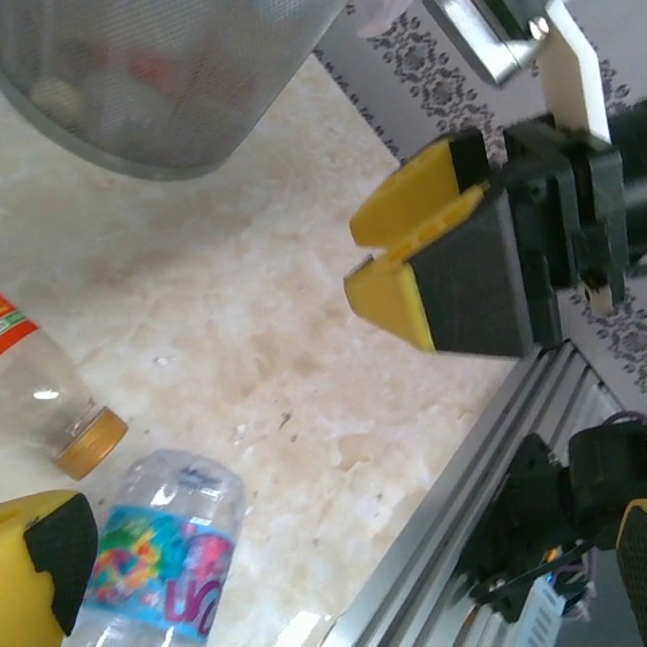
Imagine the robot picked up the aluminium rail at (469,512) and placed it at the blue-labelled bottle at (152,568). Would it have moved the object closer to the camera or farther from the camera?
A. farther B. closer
B. closer
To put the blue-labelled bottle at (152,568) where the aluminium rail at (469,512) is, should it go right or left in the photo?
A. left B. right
B. right
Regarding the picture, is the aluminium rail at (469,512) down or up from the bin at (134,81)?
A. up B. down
B. down
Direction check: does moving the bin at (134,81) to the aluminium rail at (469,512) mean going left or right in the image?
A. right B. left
A. right
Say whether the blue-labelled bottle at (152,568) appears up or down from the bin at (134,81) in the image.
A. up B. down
B. down
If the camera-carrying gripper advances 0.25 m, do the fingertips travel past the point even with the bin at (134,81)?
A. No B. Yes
A. No
